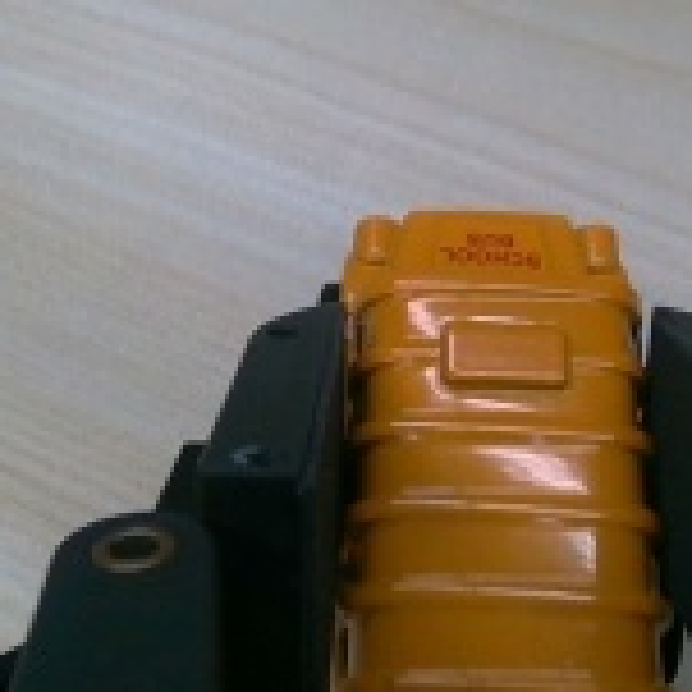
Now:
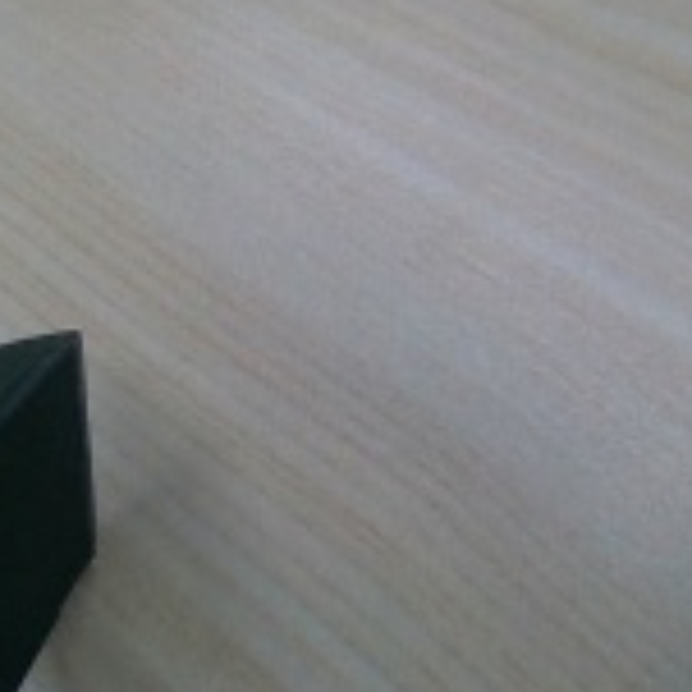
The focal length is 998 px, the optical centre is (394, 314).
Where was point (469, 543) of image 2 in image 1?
out of view
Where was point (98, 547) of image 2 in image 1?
out of view
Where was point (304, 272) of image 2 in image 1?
out of view
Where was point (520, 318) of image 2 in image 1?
out of view
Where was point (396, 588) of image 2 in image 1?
out of view
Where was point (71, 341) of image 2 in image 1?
on the gripper
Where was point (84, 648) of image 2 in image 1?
out of view
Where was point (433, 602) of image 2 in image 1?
out of view
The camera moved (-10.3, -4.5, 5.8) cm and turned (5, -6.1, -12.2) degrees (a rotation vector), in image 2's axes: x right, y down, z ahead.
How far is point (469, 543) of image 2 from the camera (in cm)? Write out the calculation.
Match in image 1: out of view, so can't triangulate
Estimated depth ≈ 9.9 cm
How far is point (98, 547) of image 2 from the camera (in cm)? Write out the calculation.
Match in image 1: out of view, so can't triangulate
Estimated depth ≈ 9.9 cm
